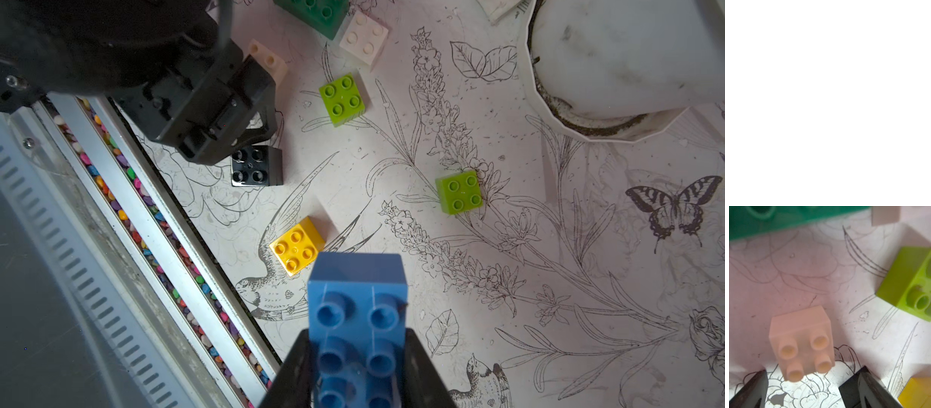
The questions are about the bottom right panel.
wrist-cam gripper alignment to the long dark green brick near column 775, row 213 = left 1.3 cm, then up 9.5 cm
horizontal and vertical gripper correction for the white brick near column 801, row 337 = left 0.7 cm, then up 4.6 cm
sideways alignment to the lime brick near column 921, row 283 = right 5.6 cm
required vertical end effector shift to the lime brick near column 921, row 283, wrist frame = up 6.8 cm
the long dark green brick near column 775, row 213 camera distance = 4.4 cm
